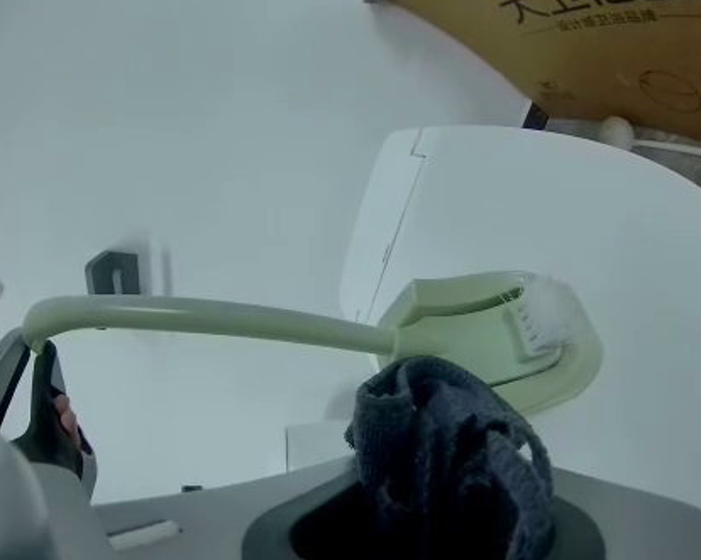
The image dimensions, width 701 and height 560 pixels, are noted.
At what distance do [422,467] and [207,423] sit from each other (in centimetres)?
113.6

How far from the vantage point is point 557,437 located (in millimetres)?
127

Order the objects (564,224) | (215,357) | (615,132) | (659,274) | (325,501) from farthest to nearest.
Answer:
(215,357)
(615,132)
(564,224)
(659,274)
(325,501)

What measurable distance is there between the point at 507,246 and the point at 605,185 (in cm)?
10.3

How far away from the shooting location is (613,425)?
0.092 metres

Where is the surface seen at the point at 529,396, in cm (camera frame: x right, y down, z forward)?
(9.6, 6.3, 10.7)

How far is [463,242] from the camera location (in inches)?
10.83

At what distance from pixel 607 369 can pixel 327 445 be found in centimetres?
79.4

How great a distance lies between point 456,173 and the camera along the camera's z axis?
11.91 inches

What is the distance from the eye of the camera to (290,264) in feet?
2.394

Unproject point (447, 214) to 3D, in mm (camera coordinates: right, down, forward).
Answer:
(119, -87, 309)

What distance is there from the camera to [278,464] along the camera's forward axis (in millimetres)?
696

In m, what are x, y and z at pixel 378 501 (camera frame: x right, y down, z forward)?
(0.005, 0.068, 0.062)

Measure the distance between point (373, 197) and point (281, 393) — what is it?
760 mm

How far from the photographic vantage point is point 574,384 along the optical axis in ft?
0.345

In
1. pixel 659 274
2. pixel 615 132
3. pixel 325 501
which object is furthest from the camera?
pixel 615 132

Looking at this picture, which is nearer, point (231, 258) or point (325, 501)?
point (325, 501)

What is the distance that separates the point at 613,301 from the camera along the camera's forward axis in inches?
4.49

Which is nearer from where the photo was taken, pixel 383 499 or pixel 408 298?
pixel 383 499

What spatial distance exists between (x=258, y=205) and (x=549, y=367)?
2.217 ft

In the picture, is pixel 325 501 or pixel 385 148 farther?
pixel 385 148

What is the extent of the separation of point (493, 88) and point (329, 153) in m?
0.513

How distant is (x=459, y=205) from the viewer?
28.9 centimetres
